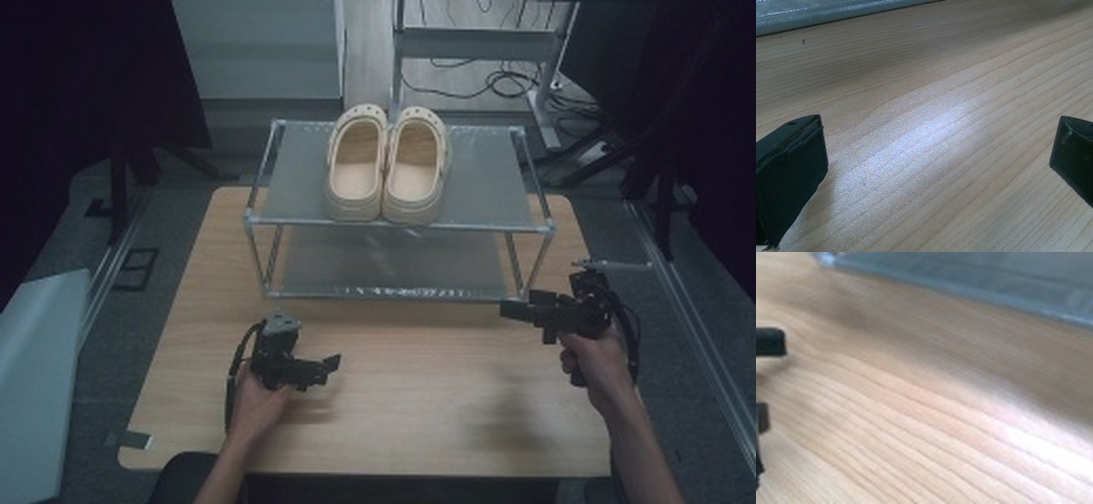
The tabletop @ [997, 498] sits 27.2 cm from the camera.
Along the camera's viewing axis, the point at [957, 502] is 28.4 cm out.
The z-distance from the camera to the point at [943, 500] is 29.0 cm.
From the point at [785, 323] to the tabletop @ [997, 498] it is 29.8 cm.
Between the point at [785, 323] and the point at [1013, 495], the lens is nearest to the point at [1013, 495].
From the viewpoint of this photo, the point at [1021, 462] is 27.4 cm away.
